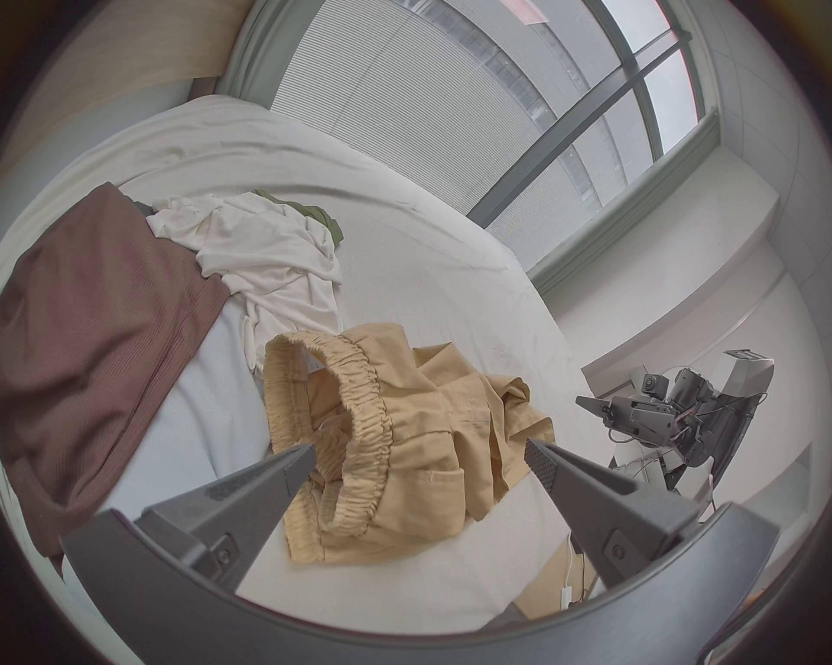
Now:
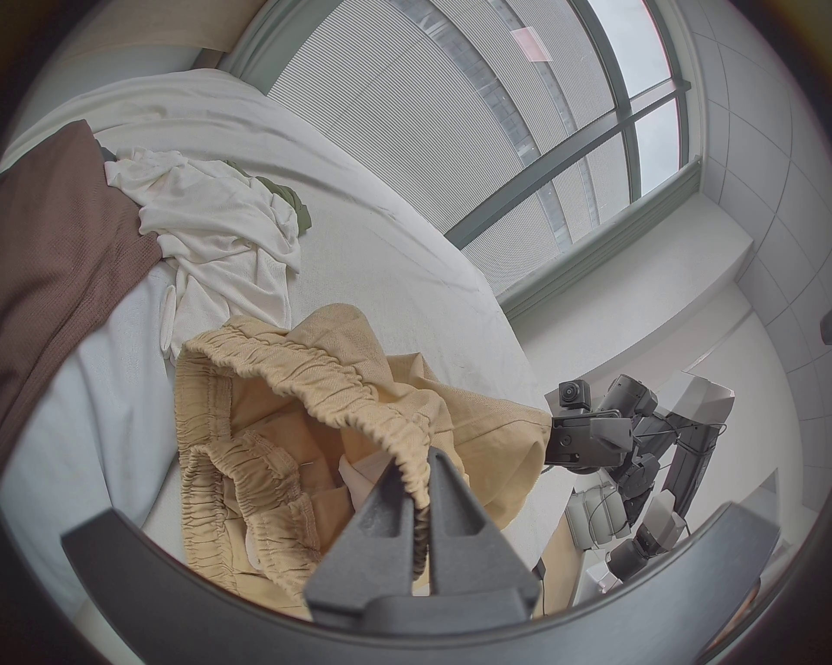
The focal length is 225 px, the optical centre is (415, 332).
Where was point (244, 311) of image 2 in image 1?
[307, 327]
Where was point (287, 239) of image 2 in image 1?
[328, 257]
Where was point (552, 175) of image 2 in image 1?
[571, 139]
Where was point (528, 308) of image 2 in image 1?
[561, 279]
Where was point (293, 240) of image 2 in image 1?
[332, 257]
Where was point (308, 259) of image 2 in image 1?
[346, 270]
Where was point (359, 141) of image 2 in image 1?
[369, 137]
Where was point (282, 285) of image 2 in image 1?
[332, 299]
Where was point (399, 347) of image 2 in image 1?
[435, 337]
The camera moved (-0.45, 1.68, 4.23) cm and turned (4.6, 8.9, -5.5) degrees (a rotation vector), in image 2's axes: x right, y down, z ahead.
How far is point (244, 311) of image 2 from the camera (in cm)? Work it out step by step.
Match in image 1: (307, 327)
Lens distortion: too large to triangulate
Estimated depth ≈ 15.2 cm
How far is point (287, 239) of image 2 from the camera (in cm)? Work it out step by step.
Match in image 1: (328, 257)
Lens distortion: too large to triangulate
Estimated depth ≈ 23.4 cm
